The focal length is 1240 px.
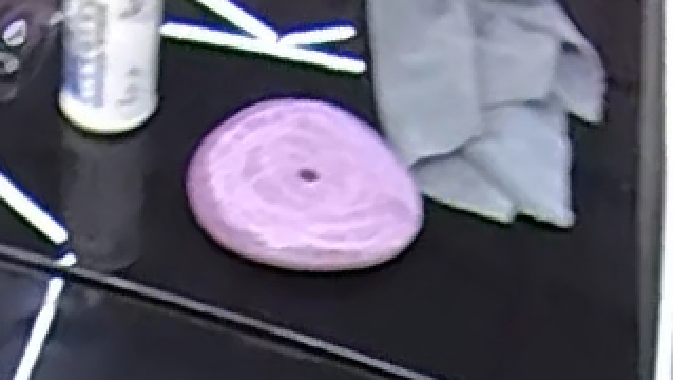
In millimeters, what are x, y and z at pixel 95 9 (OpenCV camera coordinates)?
(-150, -112, 760)

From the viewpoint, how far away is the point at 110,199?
2.913ft

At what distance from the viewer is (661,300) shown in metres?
0.809

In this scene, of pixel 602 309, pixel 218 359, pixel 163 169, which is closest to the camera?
pixel 218 359

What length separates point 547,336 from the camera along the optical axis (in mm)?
775

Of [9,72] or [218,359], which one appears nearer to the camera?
[218,359]

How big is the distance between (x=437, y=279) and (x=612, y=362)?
11.8cm

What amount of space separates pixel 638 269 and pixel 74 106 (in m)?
0.390

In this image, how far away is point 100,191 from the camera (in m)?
0.887

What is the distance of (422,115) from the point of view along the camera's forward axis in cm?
85.7

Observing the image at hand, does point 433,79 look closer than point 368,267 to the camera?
No

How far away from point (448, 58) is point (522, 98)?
61mm

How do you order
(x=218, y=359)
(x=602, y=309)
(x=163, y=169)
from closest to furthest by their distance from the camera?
(x=218, y=359) < (x=602, y=309) < (x=163, y=169)

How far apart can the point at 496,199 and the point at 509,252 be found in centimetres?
4.4

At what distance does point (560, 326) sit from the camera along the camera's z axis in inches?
30.78

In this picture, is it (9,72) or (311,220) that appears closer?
(311,220)

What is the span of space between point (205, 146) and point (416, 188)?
141 mm

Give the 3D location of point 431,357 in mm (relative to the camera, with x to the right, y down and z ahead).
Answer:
(57, 101, 757)

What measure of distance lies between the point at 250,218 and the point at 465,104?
0.196m

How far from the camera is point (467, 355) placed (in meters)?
0.760

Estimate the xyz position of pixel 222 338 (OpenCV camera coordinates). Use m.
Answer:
(-0.066, 0.086, 0.718)

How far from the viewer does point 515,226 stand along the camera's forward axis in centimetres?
82.7

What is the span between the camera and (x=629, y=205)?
0.875 meters
